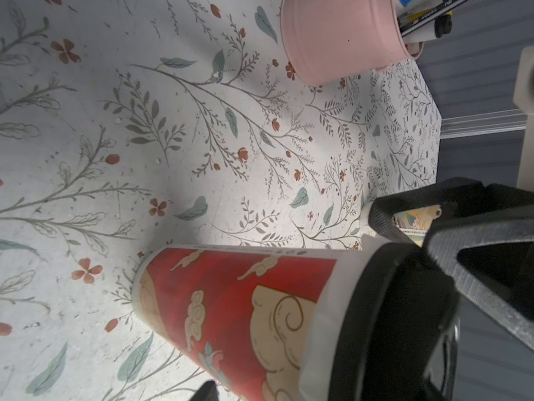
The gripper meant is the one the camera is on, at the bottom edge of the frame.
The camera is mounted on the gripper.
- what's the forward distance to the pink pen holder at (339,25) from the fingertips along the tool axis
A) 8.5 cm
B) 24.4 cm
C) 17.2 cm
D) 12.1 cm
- B
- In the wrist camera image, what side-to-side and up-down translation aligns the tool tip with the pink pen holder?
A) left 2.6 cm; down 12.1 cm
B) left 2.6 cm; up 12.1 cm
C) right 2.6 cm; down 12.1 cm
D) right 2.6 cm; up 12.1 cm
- D
